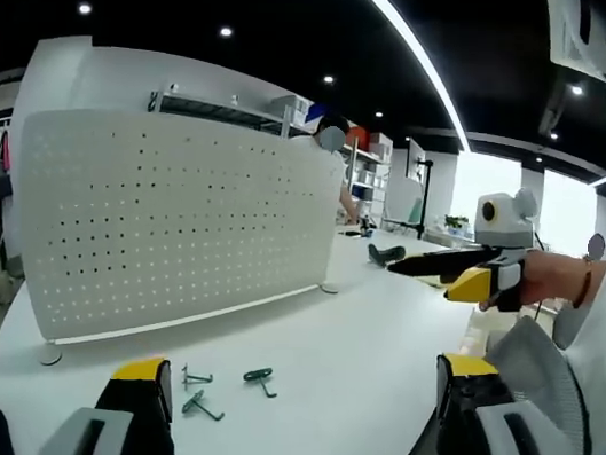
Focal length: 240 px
I want to know how far the upright perforated mounting plate located at x=168, y=225 is from pixel x=427, y=108.
A. 307.8 inches
B. 190.7 inches
=> B
How far off is the upright perforated mounting plate located at x=168, y=225 from whoever took this picture?
A. 23.7 inches
B. 8.3 inches
C. 40.2 inches
D. 14.0 inches
=> D
Depth to pixel x=338, y=243, please.
A. 464.4 inches
B. 51.3 inches
C. 222.9 inches
D. 106.9 inches
=> B
Check whether the distance from the camera to pixel x=249, y=320 exceeds 43 inches.
A. Yes
B. No
=> B
Which is farther away in this picture, pixel x=270, y=295 or pixel x=352, y=164?
A. pixel x=270, y=295
B. pixel x=352, y=164
=> B
how far is it pixel x=416, y=99 to pixel x=249, y=320
A. 521.3 inches
B. 893.3 inches
C. 177.6 inches
D. 304.3 inches
=> C
